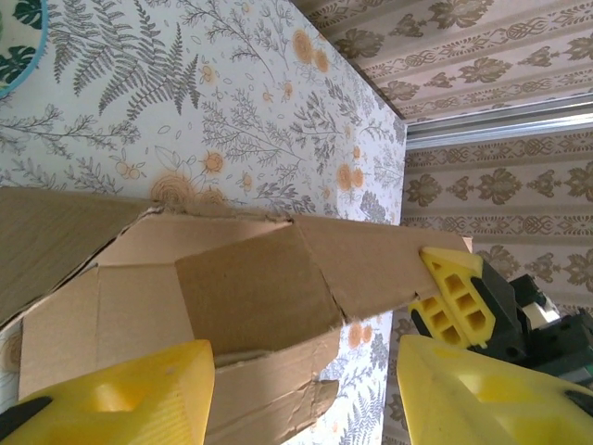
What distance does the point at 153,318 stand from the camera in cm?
28.1

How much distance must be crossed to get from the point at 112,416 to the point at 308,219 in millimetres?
107

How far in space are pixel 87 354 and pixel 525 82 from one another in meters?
0.665

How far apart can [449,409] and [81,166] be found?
266mm

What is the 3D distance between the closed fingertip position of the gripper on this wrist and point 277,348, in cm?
2.4

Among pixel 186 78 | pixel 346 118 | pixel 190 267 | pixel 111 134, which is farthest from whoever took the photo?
pixel 346 118

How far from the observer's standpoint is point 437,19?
451 mm

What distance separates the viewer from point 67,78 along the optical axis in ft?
0.788

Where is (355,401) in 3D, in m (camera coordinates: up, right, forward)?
(-0.274, 0.085, 0.551)

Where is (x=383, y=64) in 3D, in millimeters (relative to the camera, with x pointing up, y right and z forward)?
(245, 129, 556)

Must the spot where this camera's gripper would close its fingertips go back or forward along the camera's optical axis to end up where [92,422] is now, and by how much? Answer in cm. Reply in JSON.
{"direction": "back", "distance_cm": 3.5}

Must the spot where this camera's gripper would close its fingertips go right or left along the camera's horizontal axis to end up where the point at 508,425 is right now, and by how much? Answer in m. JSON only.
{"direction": "right", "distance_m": 0.032}

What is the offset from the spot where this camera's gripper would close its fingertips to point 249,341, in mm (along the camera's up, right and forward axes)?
(-4, -18, 22)

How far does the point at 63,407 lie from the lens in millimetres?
61

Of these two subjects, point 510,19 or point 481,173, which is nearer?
point 510,19

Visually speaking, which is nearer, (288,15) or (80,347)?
(80,347)

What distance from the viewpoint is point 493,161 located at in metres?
0.662

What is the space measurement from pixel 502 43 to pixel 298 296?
1.705 ft

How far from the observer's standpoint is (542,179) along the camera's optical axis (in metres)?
0.608

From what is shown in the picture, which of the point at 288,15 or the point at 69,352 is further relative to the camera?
the point at 288,15

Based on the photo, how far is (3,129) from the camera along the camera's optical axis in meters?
0.213

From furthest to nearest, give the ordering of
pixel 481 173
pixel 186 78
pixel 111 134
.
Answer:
pixel 481 173 > pixel 186 78 > pixel 111 134

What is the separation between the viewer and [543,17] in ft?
1.409

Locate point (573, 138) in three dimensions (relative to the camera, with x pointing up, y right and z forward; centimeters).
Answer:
(14.0, 45.4, 59.3)

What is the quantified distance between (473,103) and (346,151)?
282mm

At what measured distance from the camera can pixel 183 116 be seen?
31.2 cm

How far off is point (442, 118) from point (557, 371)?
60.5cm
